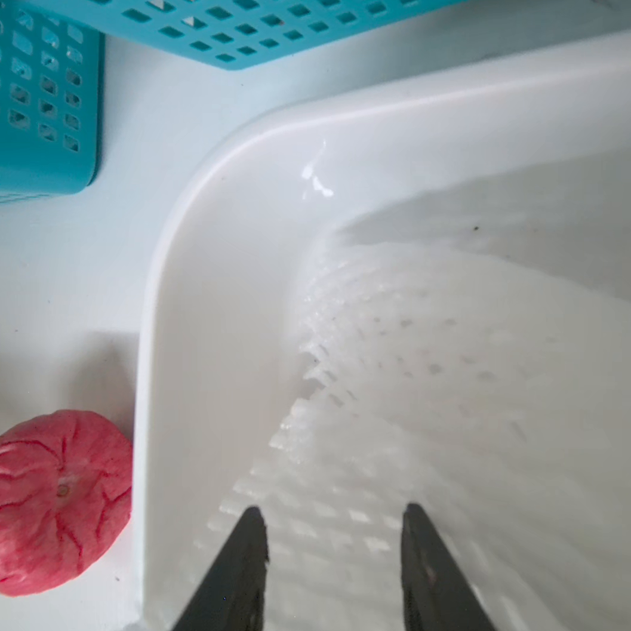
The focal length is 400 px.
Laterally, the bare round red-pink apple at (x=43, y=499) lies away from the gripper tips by 4.9 inches left.
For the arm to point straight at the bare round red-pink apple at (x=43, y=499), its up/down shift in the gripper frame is 2.4 inches down.
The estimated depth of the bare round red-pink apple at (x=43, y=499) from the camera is 6.9 inches.
